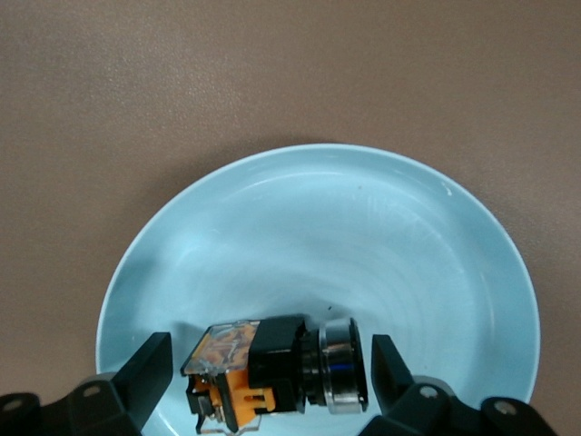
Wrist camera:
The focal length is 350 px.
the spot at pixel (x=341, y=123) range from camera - 15.0 cm
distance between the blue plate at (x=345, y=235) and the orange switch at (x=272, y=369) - 6.2 cm
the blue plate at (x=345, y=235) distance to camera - 15.4 cm
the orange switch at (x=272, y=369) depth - 12.9 cm
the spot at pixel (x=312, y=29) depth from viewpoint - 14.2 cm
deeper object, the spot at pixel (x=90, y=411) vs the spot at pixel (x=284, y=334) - the spot at pixel (x=284, y=334)
